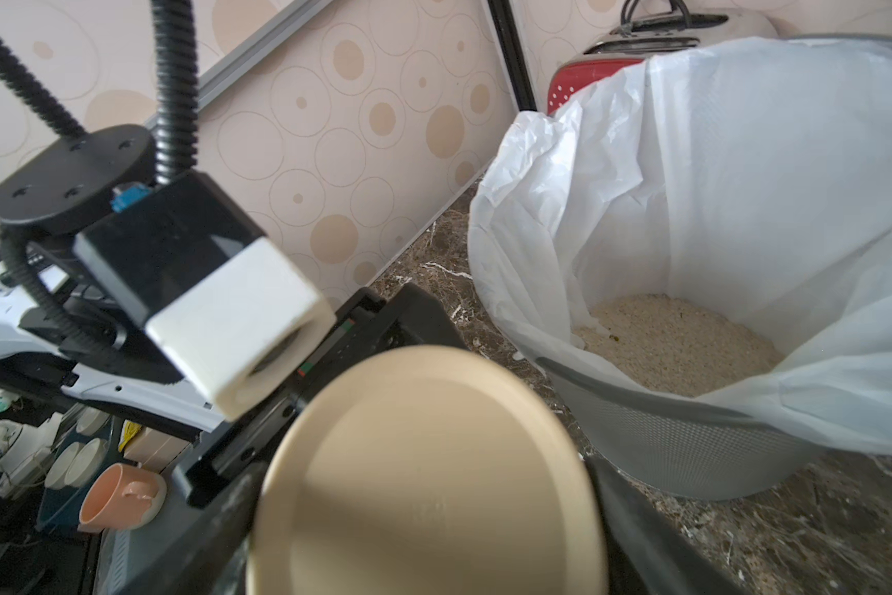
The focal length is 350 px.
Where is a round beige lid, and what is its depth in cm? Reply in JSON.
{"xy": [427, 485], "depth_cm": 9.1}
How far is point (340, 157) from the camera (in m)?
0.69
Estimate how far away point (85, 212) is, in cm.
12.2
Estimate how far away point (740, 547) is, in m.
0.30
